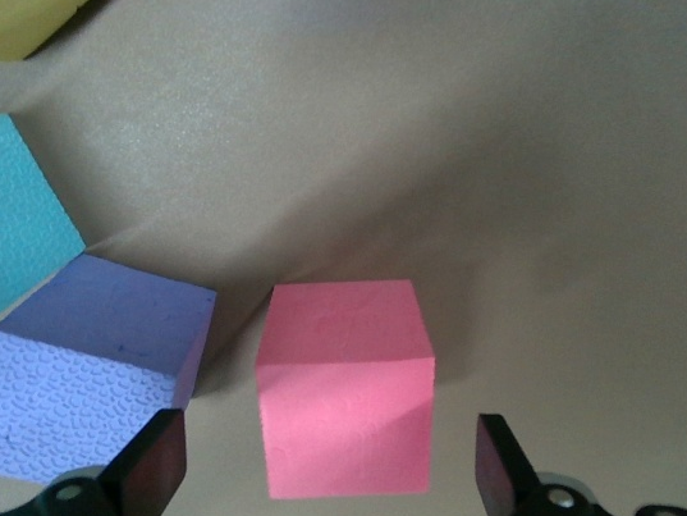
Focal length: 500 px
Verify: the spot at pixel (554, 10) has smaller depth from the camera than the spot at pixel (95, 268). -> yes
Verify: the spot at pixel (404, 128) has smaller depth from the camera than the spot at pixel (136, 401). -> no
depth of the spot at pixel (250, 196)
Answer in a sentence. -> It's 20.2 cm away.
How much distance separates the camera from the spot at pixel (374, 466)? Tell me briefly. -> Approximately 17.8 cm.
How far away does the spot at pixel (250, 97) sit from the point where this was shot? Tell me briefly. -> Maybe 18.8 cm.
